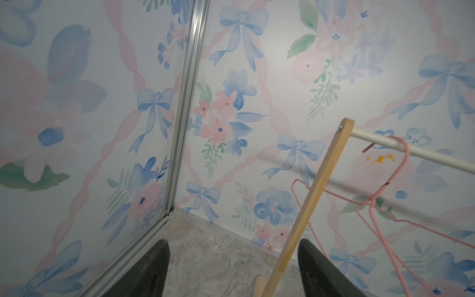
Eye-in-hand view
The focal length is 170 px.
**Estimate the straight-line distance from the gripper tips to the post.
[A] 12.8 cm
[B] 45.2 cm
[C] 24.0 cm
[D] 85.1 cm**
C

